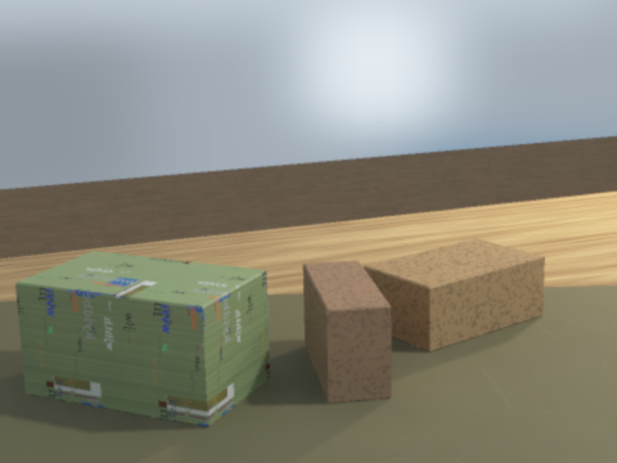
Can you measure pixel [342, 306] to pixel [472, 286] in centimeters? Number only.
10
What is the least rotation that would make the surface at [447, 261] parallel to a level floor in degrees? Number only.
0
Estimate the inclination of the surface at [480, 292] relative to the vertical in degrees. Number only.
0
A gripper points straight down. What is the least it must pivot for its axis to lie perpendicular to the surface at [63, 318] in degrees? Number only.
90
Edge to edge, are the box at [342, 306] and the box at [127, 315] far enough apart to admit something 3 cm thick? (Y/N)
N
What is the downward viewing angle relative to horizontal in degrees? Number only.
14
